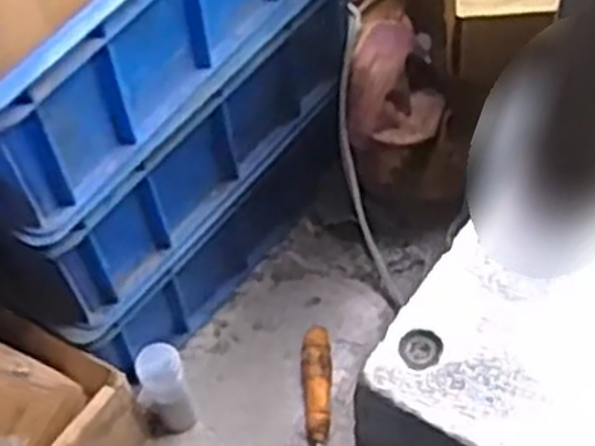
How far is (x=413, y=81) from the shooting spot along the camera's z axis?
3.233 ft

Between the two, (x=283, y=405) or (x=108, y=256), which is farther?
(x=283, y=405)

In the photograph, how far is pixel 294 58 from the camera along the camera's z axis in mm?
880

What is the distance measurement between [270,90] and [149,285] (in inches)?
8.08

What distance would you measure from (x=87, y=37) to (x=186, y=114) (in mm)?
157

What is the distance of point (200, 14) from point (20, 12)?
0.464ft

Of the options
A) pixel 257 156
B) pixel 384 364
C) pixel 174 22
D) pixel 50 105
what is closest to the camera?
pixel 384 364

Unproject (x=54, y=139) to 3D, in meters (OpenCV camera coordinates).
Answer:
(-0.162, -0.055, 0.669)

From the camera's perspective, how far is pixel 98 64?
0.673m

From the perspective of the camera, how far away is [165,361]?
849 millimetres

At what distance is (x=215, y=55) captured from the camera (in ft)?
2.598

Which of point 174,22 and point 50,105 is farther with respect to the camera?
point 174,22

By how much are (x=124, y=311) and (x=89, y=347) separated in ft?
0.140

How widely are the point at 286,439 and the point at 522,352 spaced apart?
0.483 m

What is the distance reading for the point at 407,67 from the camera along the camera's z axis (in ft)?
3.240

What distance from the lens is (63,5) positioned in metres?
0.678

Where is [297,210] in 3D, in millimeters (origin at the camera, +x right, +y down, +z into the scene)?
(1, -13, 1034)

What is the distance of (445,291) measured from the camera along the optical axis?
0.482 meters

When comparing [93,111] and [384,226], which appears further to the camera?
[384,226]

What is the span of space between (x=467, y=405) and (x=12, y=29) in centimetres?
39.8

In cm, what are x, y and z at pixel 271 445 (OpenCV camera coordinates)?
(-2.5, 21.2, 90.7)

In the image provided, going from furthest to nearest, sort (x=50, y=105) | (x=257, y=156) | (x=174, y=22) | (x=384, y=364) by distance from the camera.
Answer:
(x=257, y=156), (x=174, y=22), (x=50, y=105), (x=384, y=364)

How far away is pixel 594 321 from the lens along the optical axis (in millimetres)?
475
